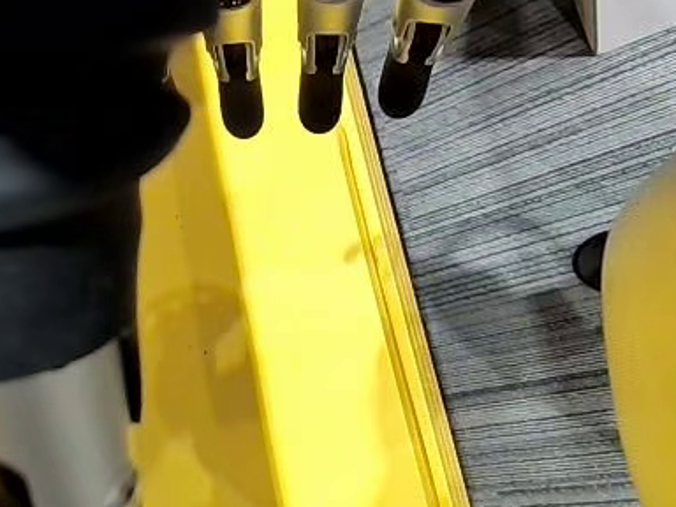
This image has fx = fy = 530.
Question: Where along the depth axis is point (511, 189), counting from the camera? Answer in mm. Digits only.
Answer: 591

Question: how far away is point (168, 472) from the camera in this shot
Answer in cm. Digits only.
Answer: 45.6

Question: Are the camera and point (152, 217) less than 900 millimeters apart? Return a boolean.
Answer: True

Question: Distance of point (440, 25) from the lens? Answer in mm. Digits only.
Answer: 120

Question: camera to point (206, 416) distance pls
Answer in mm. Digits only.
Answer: 451

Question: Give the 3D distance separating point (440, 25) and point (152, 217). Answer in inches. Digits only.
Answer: 15.9

